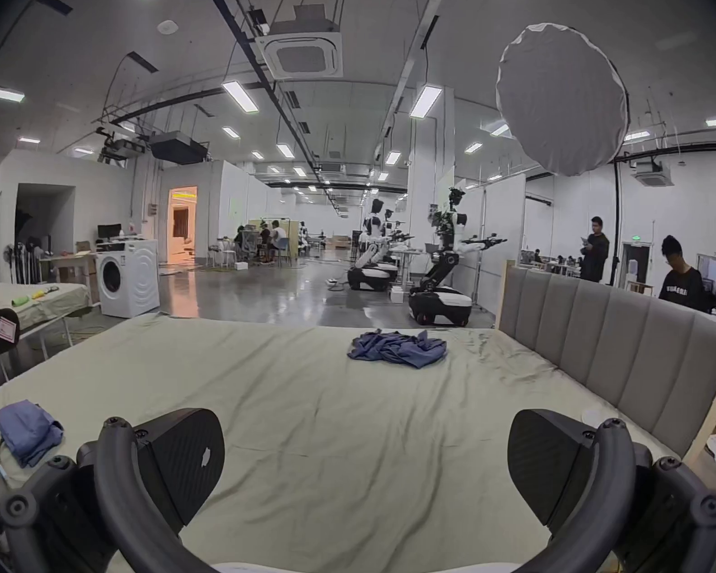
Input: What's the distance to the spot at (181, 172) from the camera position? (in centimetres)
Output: 614
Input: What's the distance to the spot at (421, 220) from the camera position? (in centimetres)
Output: 618
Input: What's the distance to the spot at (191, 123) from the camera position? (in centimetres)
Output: 595
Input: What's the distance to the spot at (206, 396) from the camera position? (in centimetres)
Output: 55
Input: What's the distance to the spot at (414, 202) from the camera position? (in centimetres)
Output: 616
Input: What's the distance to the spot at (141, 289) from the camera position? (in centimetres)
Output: 225
